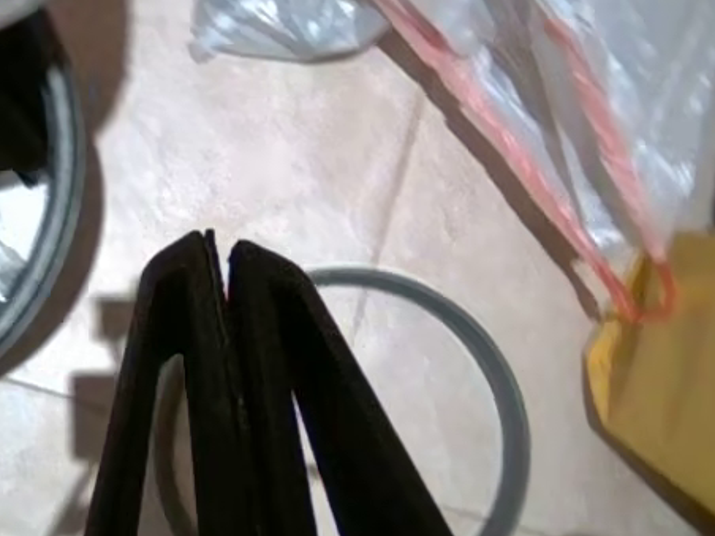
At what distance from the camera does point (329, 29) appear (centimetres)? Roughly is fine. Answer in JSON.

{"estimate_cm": 67}

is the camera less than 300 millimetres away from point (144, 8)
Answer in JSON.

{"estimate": false}

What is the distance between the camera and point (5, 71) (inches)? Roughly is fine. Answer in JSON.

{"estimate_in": 24}

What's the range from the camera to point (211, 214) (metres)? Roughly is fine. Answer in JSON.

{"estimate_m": 0.69}

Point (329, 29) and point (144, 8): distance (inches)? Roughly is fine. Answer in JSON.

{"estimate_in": 5}

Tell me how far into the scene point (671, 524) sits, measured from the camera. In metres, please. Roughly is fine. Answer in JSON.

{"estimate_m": 0.74}

